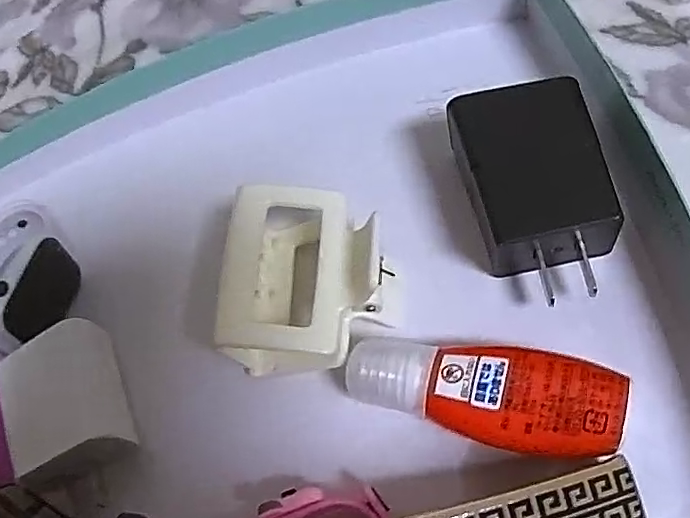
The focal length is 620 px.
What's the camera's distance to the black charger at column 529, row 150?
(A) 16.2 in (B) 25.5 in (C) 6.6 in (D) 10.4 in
(C)

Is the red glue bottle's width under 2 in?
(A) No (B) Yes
(B)

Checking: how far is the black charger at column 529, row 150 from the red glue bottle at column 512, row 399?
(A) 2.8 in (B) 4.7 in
(A)

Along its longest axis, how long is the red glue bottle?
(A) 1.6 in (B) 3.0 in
(B)

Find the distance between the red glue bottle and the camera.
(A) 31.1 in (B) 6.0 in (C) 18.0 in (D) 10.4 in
(B)

